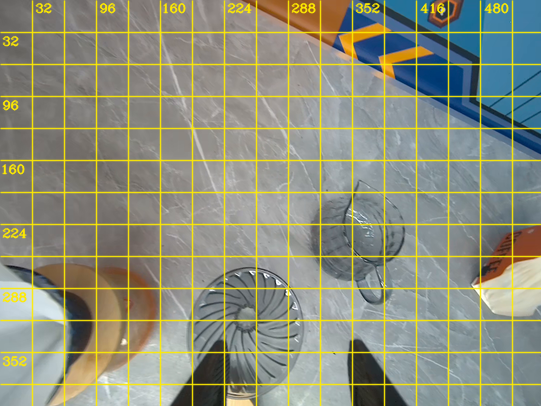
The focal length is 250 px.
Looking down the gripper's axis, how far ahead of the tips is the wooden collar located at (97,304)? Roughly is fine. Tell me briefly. Approx. 9 centimetres.
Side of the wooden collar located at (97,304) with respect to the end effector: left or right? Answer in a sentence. It's left for the wooden collar located at (97,304).
